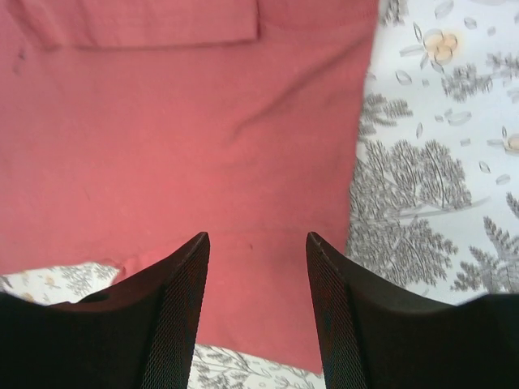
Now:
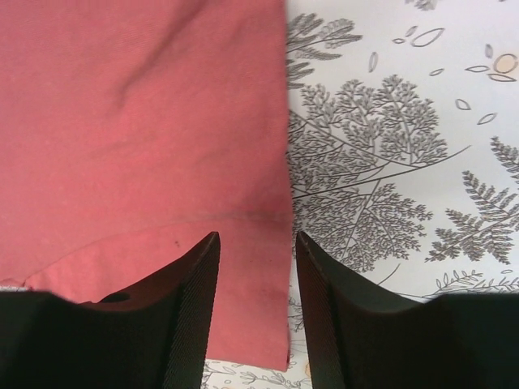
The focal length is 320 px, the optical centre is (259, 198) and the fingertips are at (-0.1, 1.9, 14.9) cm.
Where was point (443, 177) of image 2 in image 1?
[467, 220]
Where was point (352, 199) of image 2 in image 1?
[393, 229]
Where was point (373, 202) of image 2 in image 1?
[410, 233]
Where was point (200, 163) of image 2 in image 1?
[283, 185]
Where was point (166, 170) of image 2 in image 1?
[257, 188]
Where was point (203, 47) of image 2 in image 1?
[302, 107]
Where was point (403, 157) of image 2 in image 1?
[436, 200]
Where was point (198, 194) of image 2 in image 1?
[276, 208]
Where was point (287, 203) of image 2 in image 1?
[343, 224]
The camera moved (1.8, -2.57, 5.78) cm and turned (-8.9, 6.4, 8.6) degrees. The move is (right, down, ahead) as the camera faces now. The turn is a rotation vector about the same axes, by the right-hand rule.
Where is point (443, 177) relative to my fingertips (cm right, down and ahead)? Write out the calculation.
Same point in image 1: (467, 220)
Lens distortion: small
Without the rotation = (467, 220) rotated by (8.9, -6.4, -8.6) degrees = (418, 143)
Disparity in y = 143 − 177 = -34 px
Pixels from centre = 143 − 198 = -55 px
Depth = (focal length × move down − pixels from centre × move ahead) / disparity = (320 × (-2.57) − (-55) × 5.78) / (-34) = (-822.4 − (-317.9)) / (-34) = -504.5 / (-34) = 14.8 cm
Right of the camera = (x − centre x) × depth / focal length = (443 − 259) × 14.8 / 320 = 8.5 cm
Down from the camera = (y − centre y) × depth / focal length = (177 − 198) × 14.8 / 320 = -1.0 cm
Offset = (right, down, depth) − fingertips = (8.5, -1.0, 14.8) − (-0.1, 1.9, 14.9) = (8.6, -2.9, -0.1) cm
Is that point where the fingertips would close? no
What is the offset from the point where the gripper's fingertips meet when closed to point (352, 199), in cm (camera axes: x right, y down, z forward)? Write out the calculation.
Same point in image 1: (393, 229)
Lens distortion: small
Without the rotation = (393, 229) rotated by (8.9, -6.4, -8.6) degrees = (352, 162)
Disparity in y = 162 − 199 = -37 px
Pixels from centre = 162 − 198 = -36 px
Depth = (focal length × move down − pixels from centre × move ahead) / disparity = (320 × (-2.57) − (-36) × 5.78) / (-37) = (-822.4 − (-208.08)) / (-37) = -614.32 / (-37) = 16.6 cm
Right of the camera = (x − centre x) × depth / focal length = (352 − 259) × 16.6 / 320 = 4.8 cm
Down from the camera = (y − centre y) × depth / focal length = (199 − 198) × 16.6 / 320 = 0.1 cm
Offset = (right, down, depth) − fingertips = (4.8, 0.1, 16.6) − (-0.1, 1.9, 14.9) = (4.9, -1.8, 1.7) cm
Is that point where the fingertips would close? no
